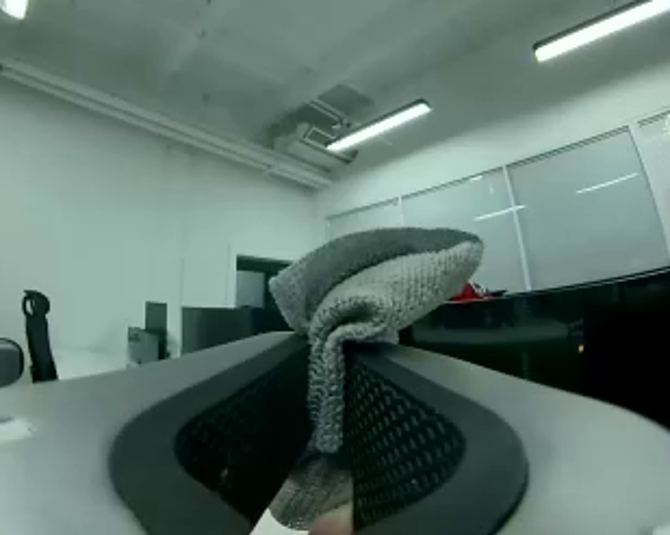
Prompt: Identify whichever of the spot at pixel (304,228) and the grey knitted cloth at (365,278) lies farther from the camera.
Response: The spot at pixel (304,228)

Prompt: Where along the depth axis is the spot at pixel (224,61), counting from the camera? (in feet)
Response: Approximately 9.0 ft

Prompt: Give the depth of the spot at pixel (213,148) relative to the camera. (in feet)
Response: Approximately 10.1 ft

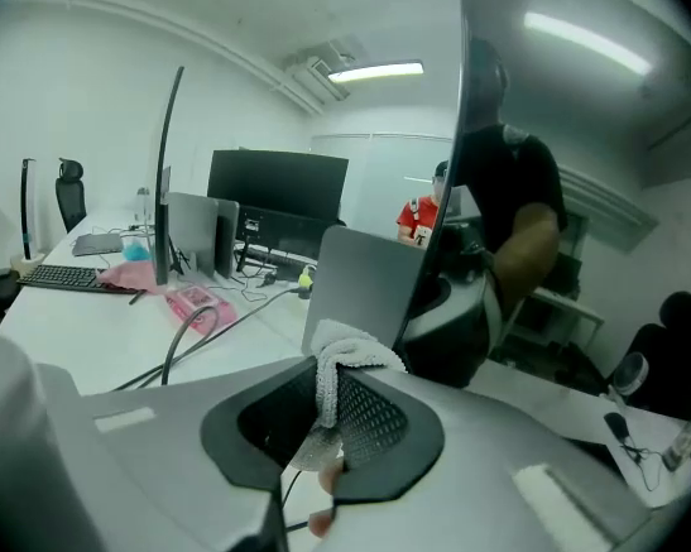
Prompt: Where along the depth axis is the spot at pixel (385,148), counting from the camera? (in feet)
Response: Approximately 7.7 ft

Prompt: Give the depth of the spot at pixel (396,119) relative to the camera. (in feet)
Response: Approximately 7.2 ft

